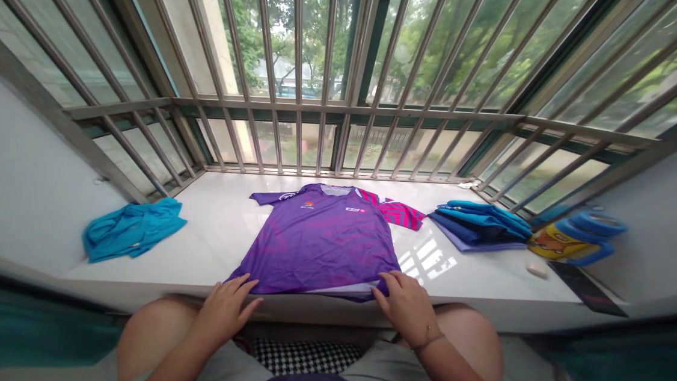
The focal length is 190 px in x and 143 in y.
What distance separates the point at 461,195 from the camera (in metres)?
1.005

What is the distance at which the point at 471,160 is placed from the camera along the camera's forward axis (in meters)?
1.066

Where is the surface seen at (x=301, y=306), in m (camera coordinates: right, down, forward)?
(-0.141, 0.569, 0.685)

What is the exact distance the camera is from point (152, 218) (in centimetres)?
57.6

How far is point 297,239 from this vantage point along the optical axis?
613mm

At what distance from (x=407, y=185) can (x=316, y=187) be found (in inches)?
18.93

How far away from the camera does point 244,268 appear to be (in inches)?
19.43

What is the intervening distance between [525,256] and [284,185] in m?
1.015

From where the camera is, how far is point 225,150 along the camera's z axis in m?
2.133

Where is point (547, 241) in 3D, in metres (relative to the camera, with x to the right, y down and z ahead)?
(0.665, 0.217, 0.685)

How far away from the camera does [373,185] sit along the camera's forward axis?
995 mm

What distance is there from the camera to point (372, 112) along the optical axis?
77.6 centimetres

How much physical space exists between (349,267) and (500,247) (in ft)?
1.776

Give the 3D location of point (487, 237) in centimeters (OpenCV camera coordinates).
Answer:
(46.6, 19.8, 65.3)

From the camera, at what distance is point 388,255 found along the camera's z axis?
0.598m

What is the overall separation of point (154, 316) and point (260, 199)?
0.515 metres
